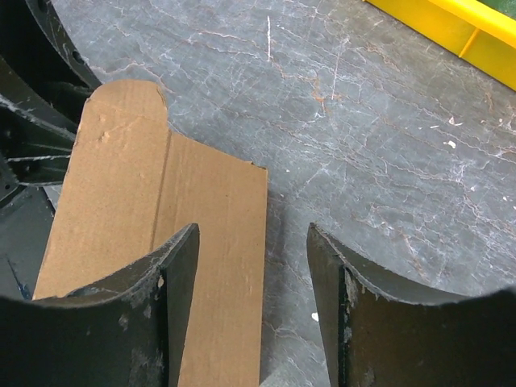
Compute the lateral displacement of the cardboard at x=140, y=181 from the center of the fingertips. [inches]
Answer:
2.6 inches left
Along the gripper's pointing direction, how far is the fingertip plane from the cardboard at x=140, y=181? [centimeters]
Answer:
4.4 centimeters
